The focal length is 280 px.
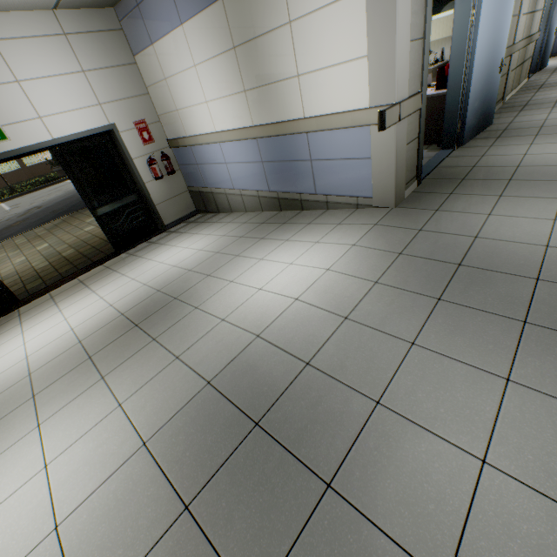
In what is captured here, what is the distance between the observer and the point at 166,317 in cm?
296

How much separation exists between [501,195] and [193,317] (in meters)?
3.66

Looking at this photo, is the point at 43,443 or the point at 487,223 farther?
the point at 487,223

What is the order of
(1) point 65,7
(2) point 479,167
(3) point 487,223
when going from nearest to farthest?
(3) point 487,223 < (2) point 479,167 < (1) point 65,7

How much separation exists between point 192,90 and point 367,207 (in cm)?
364

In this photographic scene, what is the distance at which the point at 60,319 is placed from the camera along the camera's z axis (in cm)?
387

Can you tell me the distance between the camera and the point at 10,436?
213cm

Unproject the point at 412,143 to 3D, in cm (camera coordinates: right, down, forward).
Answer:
(168, -169, 347)

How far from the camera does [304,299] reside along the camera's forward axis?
96.7 inches

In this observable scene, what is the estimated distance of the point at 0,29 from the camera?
4.06m

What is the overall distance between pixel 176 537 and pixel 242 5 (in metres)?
4.99

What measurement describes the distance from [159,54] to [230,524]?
639cm

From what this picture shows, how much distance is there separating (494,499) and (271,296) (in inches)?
76.4

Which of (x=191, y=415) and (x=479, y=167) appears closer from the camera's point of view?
(x=191, y=415)

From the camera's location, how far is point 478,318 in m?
1.88

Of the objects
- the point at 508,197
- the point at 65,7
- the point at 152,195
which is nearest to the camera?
the point at 508,197

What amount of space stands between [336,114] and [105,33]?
186 inches

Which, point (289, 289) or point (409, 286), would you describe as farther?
point (289, 289)

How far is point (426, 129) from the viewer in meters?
5.05

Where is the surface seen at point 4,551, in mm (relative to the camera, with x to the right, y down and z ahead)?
(-1387, 1382, 1411)

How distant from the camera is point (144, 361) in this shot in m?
2.41

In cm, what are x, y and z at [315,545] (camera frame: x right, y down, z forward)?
(15, 111, 116)

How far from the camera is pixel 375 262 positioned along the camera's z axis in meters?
2.67
